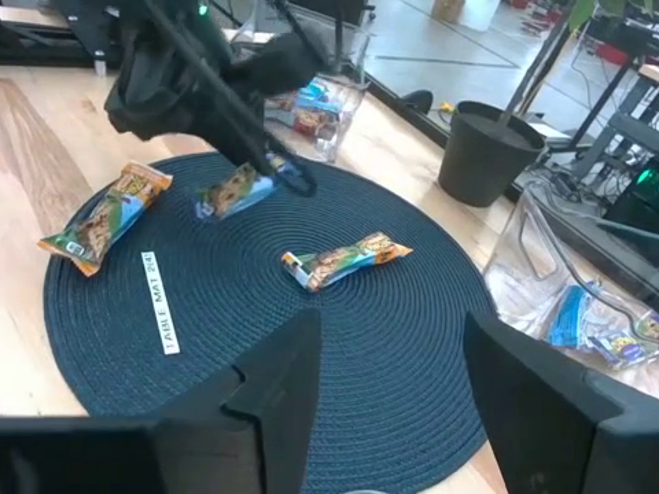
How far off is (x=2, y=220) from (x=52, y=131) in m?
0.144

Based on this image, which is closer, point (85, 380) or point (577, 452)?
point (577, 452)

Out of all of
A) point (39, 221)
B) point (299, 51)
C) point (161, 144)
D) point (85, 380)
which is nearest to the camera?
point (85, 380)

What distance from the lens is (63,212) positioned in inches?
14.67

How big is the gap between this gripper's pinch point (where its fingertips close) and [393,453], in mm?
209

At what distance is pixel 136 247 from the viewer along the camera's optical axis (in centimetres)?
35.8

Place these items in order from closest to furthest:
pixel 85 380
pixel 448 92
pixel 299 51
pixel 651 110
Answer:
pixel 85 380, pixel 299 51, pixel 651 110, pixel 448 92

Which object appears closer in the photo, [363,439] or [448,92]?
[363,439]

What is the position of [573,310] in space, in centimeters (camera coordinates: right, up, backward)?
(22.9, -6.0, -40.7)

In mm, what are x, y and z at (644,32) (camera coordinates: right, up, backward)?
(2000, 1364, -2713)

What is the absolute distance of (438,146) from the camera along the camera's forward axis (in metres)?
0.689

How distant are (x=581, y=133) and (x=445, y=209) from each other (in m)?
3.379

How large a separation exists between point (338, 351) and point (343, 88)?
1.103ft

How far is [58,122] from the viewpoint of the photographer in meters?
0.468

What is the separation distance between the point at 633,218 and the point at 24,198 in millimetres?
3167

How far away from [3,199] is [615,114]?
3418 mm

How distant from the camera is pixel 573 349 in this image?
1.234 feet

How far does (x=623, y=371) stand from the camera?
0.396 m

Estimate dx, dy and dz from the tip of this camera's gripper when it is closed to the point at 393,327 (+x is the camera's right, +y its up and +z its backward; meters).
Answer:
(0.037, -0.047, -0.258)

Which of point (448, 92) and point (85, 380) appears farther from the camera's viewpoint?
point (448, 92)

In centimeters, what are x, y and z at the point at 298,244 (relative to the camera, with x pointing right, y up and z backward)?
(-2.8, 0.2, -41.4)

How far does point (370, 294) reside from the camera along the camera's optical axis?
0.389 metres

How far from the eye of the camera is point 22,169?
1.307 feet

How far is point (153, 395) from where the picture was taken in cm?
27.1

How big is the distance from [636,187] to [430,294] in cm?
291.7

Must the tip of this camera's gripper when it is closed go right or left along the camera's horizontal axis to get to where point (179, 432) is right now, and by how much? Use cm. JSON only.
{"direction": "left", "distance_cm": 2.9}

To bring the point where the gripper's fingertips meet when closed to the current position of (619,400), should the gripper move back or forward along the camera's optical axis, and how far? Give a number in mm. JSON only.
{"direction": "back", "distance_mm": 47}
